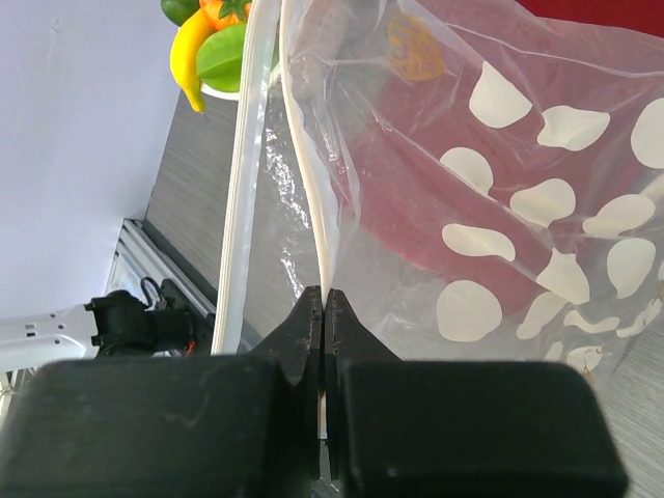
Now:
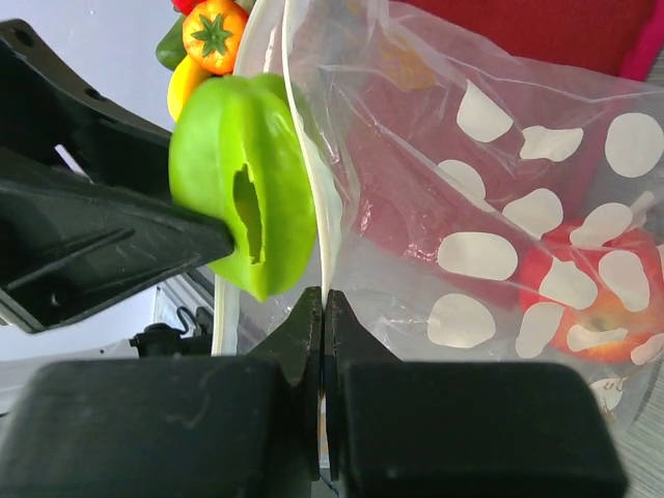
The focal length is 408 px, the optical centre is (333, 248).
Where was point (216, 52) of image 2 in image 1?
[234, 16]
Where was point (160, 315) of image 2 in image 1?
[116, 281]
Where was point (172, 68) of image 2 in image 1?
[178, 23]
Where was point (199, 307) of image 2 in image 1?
[166, 279]
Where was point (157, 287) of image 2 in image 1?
[115, 252]
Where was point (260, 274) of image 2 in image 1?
moved
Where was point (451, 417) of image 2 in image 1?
on the gripper
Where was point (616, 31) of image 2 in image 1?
out of view
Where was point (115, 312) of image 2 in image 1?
[65, 274]
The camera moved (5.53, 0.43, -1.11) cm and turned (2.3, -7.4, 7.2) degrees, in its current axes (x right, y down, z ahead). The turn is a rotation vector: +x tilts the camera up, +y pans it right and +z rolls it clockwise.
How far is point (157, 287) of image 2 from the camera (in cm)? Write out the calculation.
Match in image 1: (115, 252)
Lens distortion: small
Without the rotation = (115, 252) rotated by (-2.3, 7.4, -7.2) degrees = (181, 290)
Parallax in x = 181 - 157 = 24 px
Pixels from centre = 181 - 333 = -152 px
Depth = (focal length * move right - pixels from centre * move ahead) / parallax = (408 * 5.53 - (-152) * (-1.11)) / 24 = (2256.24 - 168.72) / 24 = 2087.52 / 24 = 87.0 cm
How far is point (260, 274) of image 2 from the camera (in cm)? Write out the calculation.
Match in image 1: it moved, so can't triangulate
Depth ≈ 15.4 cm
